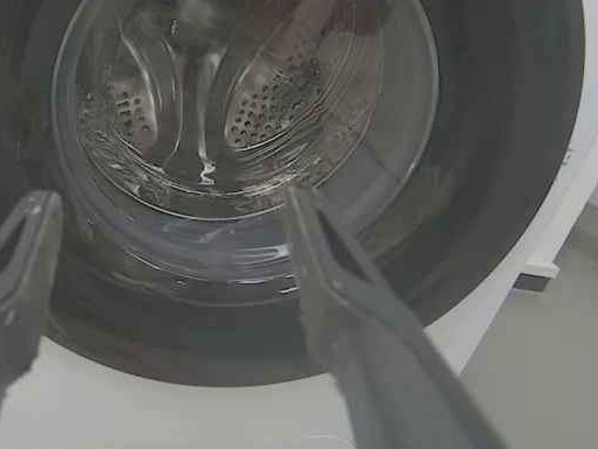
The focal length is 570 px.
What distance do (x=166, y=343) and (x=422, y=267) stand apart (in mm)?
230

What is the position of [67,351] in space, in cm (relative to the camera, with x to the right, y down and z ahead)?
(-22.0, 12.3, 52.9)

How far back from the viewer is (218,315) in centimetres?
51.0

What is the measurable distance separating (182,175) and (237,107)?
8.2cm

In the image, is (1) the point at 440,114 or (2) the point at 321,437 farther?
(2) the point at 321,437

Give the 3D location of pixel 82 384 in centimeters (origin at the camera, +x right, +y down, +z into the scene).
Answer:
(-21.4, 16.0, 55.4)

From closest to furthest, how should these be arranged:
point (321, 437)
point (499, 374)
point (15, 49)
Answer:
point (15, 49)
point (321, 437)
point (499, 374)

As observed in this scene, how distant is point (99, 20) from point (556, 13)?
0.324 meters

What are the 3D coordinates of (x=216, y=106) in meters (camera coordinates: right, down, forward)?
(-0.072, -0.102, 0.493)

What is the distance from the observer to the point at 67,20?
14.96 inches

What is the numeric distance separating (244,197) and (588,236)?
151.1cm

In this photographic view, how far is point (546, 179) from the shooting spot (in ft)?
1.605

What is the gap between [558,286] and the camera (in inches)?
60.70

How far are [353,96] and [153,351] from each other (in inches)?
11.20

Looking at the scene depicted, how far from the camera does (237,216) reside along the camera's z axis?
1.831 ft

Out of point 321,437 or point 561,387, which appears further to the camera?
point 561,387

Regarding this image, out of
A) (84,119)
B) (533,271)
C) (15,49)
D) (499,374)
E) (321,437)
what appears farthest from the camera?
(533,271)

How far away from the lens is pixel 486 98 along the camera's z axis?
1.508 ft

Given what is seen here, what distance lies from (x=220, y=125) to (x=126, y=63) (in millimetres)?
103

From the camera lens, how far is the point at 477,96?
460 mm

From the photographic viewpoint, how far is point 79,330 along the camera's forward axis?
0.476 metres

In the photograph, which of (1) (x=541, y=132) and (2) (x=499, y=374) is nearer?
(1) (x=541, y=132)

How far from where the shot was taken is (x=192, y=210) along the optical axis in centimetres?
54.2
